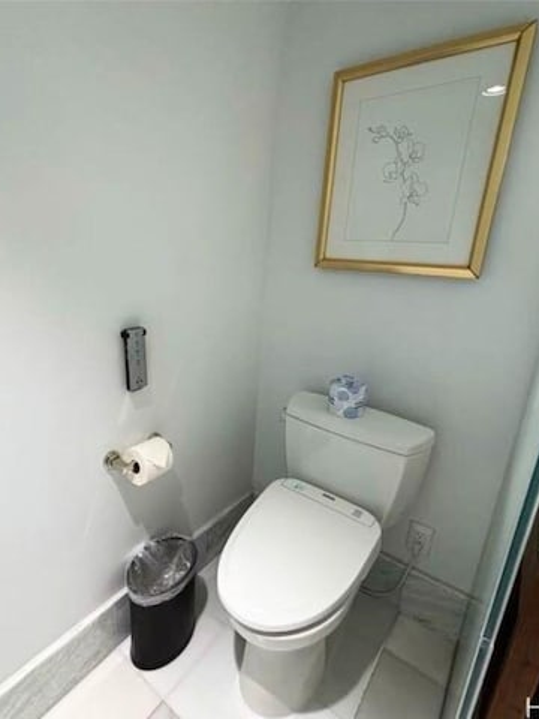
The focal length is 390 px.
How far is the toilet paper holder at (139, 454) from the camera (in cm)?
108.5
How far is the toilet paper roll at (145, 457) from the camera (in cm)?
106.9
